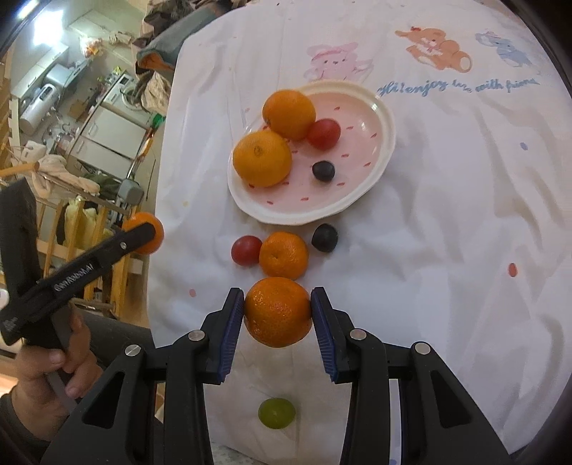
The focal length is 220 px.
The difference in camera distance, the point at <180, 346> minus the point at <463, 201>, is -6.4 cm.
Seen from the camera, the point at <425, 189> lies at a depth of 15.4 cm.
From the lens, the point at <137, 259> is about 132.0 cm away.
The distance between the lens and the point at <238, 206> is 23.0 cm.
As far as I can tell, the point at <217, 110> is 33.9 cm from the camera.
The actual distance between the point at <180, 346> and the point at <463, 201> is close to 21.3 cm.
